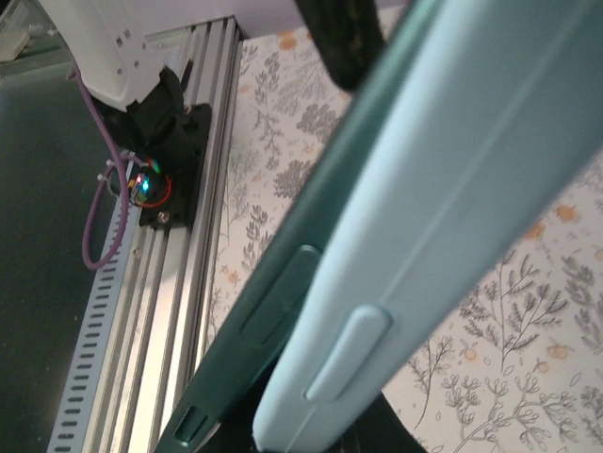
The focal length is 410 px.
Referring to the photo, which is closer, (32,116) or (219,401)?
(219,401)

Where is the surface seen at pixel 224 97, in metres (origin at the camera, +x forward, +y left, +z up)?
(0.589, 0.112, 0.187)

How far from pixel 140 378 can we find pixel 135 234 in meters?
0.176

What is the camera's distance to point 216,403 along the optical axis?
2.73 inches

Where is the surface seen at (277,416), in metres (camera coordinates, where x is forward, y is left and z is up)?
(0.060, 0.004, -0.028)

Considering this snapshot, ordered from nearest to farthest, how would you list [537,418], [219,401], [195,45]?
[219,401]
[537,418]
[195,45]

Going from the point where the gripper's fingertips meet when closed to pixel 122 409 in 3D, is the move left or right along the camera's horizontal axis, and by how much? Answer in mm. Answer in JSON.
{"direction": "left", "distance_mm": 177}

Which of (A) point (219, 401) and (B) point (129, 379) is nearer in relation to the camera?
(A) point (219, 401)

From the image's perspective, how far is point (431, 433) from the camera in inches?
12.66

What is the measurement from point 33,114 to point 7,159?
96mm

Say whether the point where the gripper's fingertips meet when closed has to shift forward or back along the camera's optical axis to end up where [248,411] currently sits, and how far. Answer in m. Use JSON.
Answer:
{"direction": "back", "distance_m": 0.029}

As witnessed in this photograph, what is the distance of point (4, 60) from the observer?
808 mm

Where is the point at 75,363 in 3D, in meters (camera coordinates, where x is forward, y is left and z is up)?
(0.426, 0.240, -0.146)

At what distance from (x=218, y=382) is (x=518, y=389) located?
33.5cm

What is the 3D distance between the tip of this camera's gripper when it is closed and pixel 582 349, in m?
0.329

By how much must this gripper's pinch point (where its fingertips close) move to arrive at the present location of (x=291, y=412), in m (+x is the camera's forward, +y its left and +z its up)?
(-0.036, 0.003, 0.007)

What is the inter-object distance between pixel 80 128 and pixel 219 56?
246 mm

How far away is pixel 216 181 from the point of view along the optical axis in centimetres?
51.4

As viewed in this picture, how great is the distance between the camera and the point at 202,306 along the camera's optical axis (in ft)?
1.411

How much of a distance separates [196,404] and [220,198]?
1.449 feet

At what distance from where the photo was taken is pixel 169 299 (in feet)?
1.444

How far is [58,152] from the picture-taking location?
619mm

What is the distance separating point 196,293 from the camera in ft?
1.445

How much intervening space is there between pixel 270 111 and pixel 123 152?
7.99 inches

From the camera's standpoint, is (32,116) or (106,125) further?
(32,116)

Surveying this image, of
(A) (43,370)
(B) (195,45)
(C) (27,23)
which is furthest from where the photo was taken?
(C) (27,23)

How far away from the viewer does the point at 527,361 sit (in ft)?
1.084
